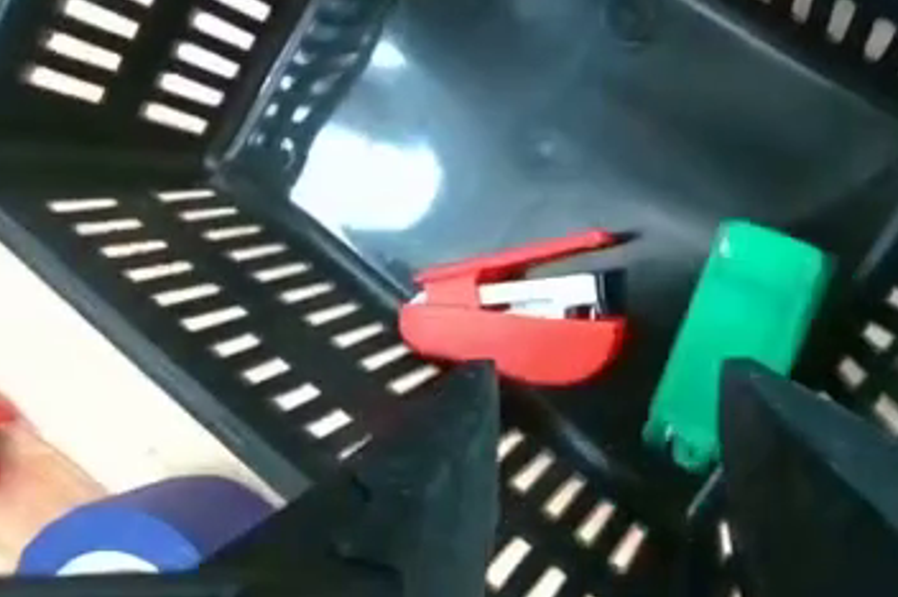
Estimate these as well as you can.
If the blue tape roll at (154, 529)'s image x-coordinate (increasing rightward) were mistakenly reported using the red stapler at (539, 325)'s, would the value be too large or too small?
Too large.
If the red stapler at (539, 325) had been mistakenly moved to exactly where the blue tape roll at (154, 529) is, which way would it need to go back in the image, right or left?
Right.
